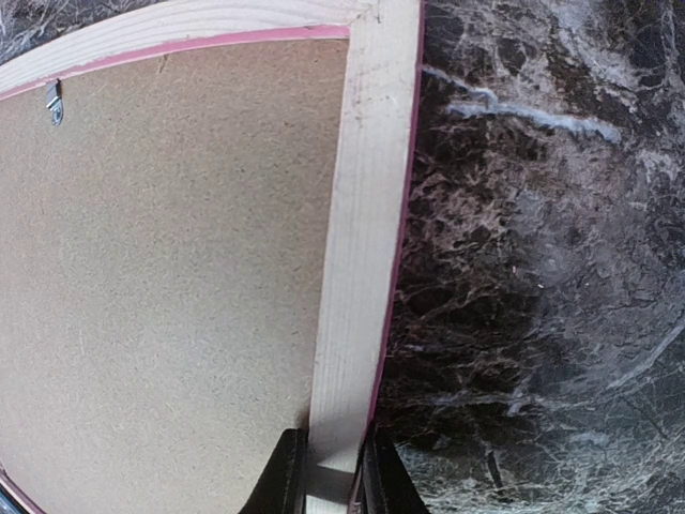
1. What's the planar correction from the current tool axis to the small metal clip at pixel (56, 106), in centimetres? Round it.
left by 11 centimetres / up by 9 centimetres
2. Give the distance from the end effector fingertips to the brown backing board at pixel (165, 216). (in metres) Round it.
0.08 metres
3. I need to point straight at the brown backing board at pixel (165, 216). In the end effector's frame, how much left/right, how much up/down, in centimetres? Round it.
left by 5 centimetres / up by 5 centimetres
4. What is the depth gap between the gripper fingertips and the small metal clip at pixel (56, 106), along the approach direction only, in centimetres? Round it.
6 centimetres
